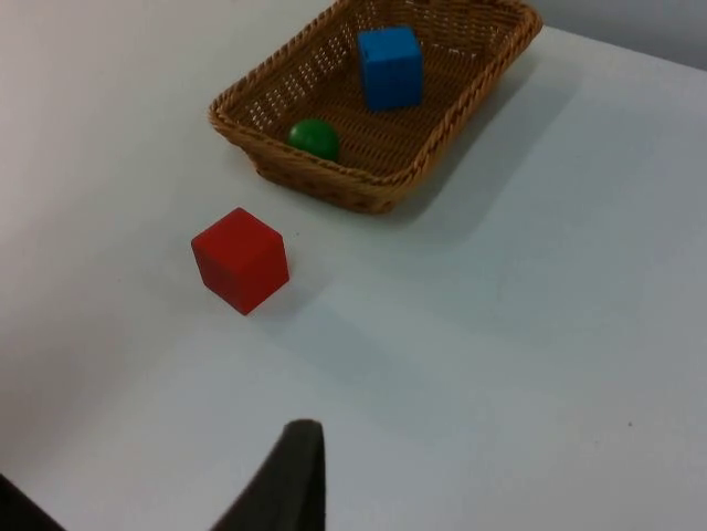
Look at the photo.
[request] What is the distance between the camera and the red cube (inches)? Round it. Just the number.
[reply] 18
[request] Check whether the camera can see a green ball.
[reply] yep
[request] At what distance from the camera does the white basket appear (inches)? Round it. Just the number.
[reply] not found
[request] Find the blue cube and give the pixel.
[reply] 390,66
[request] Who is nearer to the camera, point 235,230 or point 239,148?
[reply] point 235,230
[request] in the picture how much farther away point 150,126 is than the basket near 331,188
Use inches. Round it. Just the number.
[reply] 4
